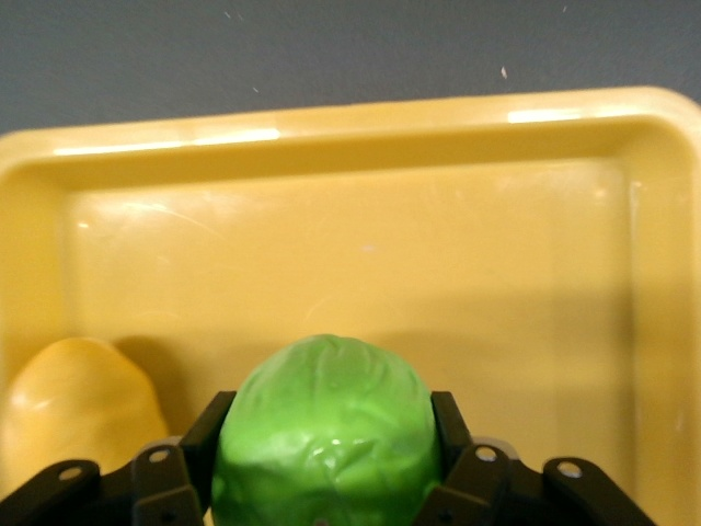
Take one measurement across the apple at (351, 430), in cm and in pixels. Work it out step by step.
Actual size ≈ 6.1 cm
Edges: (221, 430), (436, 430)
Apparent size = 436 - 221 = 215 px
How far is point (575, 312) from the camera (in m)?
0.205
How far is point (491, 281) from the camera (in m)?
0.206
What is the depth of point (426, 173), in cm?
20.3
